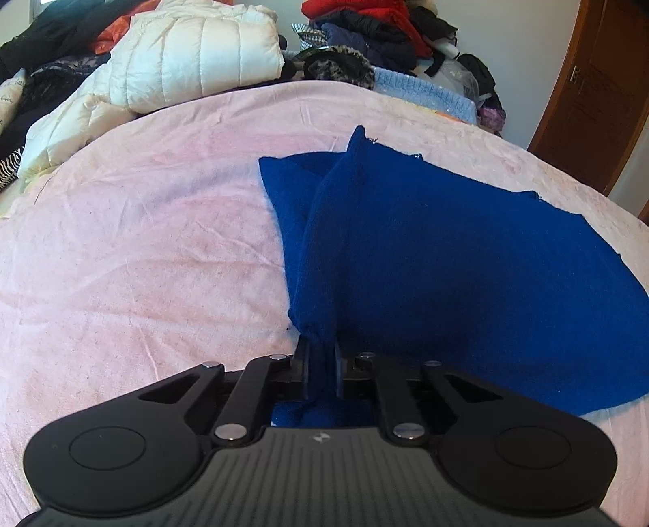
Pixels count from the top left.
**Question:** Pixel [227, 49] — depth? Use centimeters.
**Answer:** About 34.4 centimeters.

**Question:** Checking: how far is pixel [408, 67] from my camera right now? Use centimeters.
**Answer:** 123.4 centimeters from the camera.

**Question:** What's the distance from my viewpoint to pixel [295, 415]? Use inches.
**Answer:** Depth: 4.7 inches.

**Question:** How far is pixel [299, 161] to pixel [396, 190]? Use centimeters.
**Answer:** It's about 8.6 centimeters.

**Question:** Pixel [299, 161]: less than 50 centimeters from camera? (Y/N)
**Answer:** Y

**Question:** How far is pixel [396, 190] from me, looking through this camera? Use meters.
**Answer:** About 0.241 meters from the camera.

